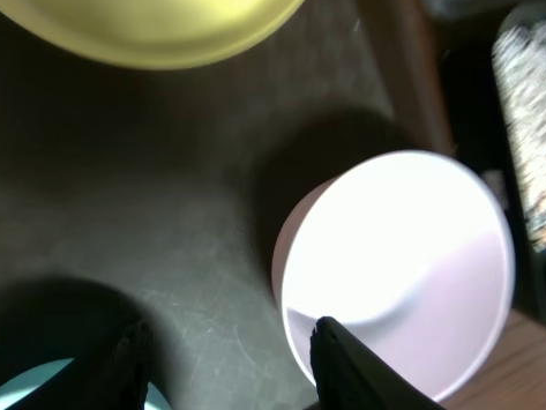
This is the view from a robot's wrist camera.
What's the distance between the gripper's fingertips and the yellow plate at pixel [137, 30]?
about 14.7 cm
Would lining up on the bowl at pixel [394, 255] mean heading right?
yes
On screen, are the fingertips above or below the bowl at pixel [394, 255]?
below
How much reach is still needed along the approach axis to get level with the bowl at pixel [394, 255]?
about 10.7 cm
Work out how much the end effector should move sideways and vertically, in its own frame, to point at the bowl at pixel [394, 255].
right by 9.3 cm, then down by 4.8 cm
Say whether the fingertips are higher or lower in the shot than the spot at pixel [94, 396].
higher
